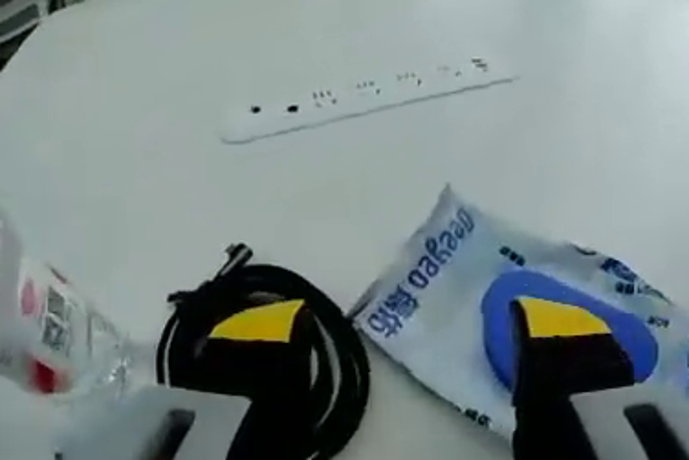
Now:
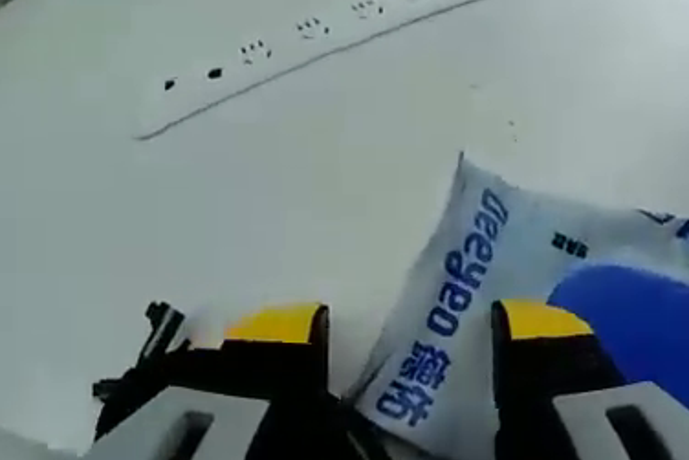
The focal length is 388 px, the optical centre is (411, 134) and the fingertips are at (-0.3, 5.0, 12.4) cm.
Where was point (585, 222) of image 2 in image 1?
[527, 243]
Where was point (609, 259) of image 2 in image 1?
[538, 269]
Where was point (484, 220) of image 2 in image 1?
[455, 225]
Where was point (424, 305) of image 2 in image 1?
[407, 267]
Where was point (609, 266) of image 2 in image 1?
[537, 274]
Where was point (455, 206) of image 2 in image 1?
[437, 213]
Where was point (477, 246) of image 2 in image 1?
[448, 239]
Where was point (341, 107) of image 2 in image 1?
[380, 147]
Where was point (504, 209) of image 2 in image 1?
[472, 223]
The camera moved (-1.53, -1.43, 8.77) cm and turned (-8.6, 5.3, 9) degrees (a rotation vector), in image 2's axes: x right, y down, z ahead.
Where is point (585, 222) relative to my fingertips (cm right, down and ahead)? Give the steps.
Match in image 1: (527, 243)
Lens distortion: noticeable, but triangulation still works here
Corrected for the turn = (527, 243) rotated by (8.6, -5.3, -9) degrees = (497, 165)
Disparity in x = 497 - 585 = -88 px
Pixels from centre = 497 - 411 = 86 px
Depth = (focal length · move right - pixels from centre · move ahead) / disparity = (388 · (-1.53) - 86 · 8.77) / (-88) = (-593.64 - 754.22) / (-88) = -1347.86 / (-88) = 15.3 cm
Right of the camera ≈ 7.6 cm
Down from the camera ≈ 3.8 cm
Offset = (right, down, depth) - fingertips = (7.6, 3.8, 15.3) - (-0.3, 5.0, 12.4) = (7.9, -1.2, 2.9) cm
Would the fingertips close on that exact spot? no
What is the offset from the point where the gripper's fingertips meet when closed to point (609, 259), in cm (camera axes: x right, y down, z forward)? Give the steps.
Match in image 1: (538, 269)
Lens distortion: too large to triangulate
Depth by eye ≈ 13.5 cm
Right of the camera ≈ 7.9 cm
Down from the camera ≈ 5.0 cm
Offset = (right, down, depth) - fingertips = (7.9, 5.0, 13.5) - (-0.3, 5.0, 12.4) = (8.2, 0.0, 1.1) cm
Would the fingertips close on that exact spot? no
